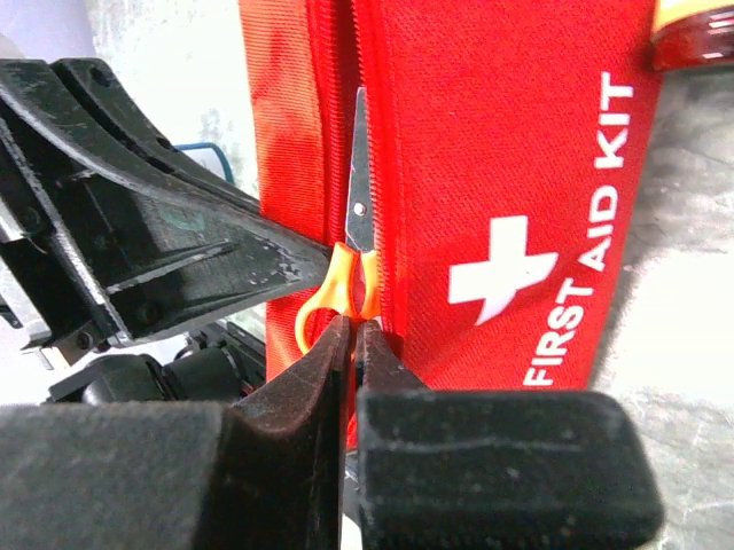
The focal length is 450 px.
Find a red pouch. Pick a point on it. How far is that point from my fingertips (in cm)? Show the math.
Where the fingertips would meet: pixel (366, 322), depth ~ 14.9 cm
Red pouch: pixel (510, 109), depth ~ 12.1 cm
Ahead = object depth - fingertip depth = 12.1 - 14.9 = -2.8 cm
Right of the fingertips ~ 3.9 cm
Down from the fingertips ~ -6.0 cm
Distance = sqrt(ahead**2 + right**2 + down**2) = sqrt((-2.8)**2 + 3.9**2 + (-6.0)**2) = 7.7 cm
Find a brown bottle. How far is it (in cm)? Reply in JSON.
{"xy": [692, 29], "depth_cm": 10.9}
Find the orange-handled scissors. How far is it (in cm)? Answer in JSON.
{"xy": [335, 295], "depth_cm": 15.0}
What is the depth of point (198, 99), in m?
0.377
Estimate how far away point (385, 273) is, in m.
0.124
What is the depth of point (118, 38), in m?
0.462
